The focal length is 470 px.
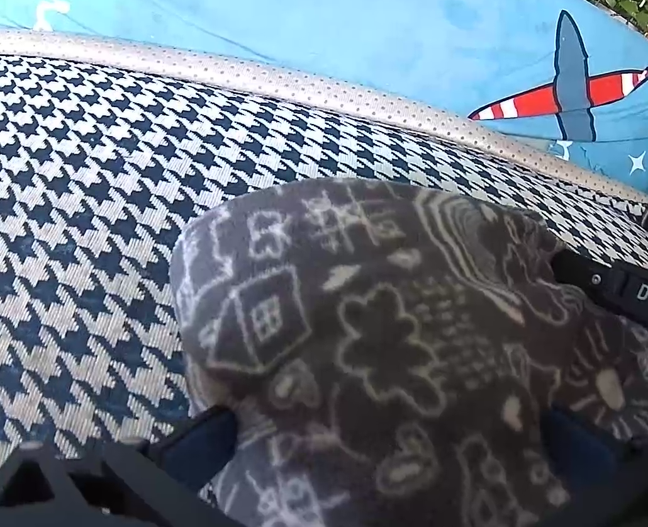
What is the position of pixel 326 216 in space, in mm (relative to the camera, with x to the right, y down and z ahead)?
(1, -15, 152)

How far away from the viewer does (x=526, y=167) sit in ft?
1.28

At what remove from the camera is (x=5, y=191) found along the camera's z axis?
0.21 meters

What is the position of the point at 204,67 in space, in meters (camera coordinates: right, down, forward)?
(-0.097, -0.154, 0.338)

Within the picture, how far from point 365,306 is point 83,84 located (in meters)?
0.29

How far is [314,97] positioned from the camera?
0.35 meters

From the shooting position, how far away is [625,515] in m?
0.06

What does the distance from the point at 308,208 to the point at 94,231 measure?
0.13 metres

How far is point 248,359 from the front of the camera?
0.13 metres

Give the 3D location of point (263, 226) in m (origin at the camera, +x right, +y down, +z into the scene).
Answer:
(-0.020, -0.012, 0.150)

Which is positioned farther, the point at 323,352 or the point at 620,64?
the point at 620,64

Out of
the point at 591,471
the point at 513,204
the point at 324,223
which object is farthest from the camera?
the point at 513,204

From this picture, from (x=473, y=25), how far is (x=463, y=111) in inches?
3.17

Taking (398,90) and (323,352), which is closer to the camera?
(323,352)

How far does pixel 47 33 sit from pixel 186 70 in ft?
0.48

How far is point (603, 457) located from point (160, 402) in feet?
0.51

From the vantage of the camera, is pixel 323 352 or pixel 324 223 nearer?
pixel 323 352

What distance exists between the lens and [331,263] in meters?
0.14

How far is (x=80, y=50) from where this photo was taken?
12.52 inches

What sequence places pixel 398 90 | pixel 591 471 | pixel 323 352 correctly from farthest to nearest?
pixel 398 90
pixel 323 352
pixel 591 471

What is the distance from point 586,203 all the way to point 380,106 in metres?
0.21

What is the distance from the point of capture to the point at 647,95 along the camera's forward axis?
1.240ft

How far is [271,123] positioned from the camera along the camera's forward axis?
31.7 centimetres
